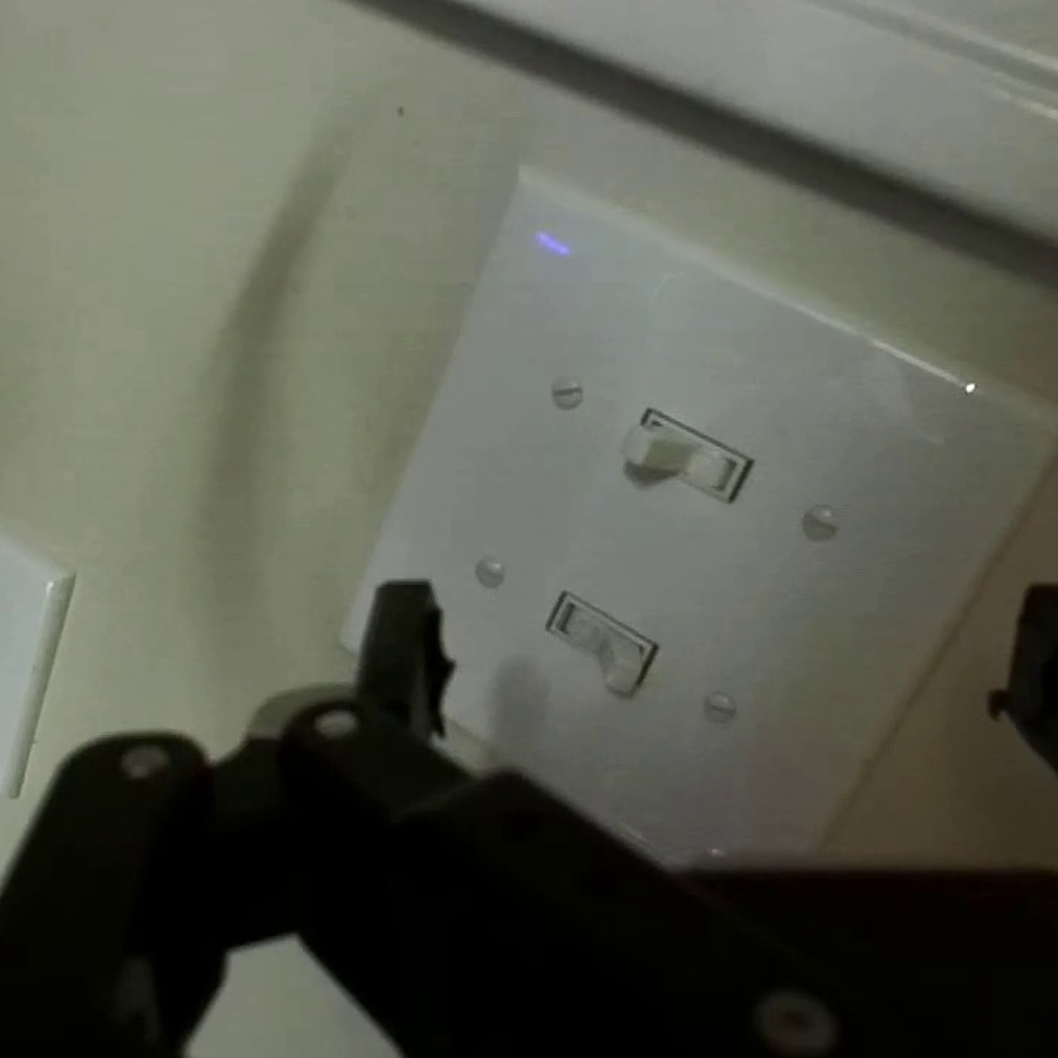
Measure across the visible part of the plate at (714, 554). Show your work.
Actual size ≈ 12.1 cm
Edge pixels: (422, 431), (929, 668)
Apparent size = √((929 − 422)² + (668 − 431)²) = 560 px
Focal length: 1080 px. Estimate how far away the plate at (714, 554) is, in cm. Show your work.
Depth = focal length × actual size ÷ apparent size = 1080 × 12.1 ÷ 560 = 23.3 cm
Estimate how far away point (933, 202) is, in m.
0.202
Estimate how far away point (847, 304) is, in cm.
21.0
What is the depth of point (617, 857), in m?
0.088
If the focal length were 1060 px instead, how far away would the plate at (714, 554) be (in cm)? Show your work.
Depth = focal length × actual size ÷ apparent size = 1060 × 12.1 ÷ 560 = 22.9 cm
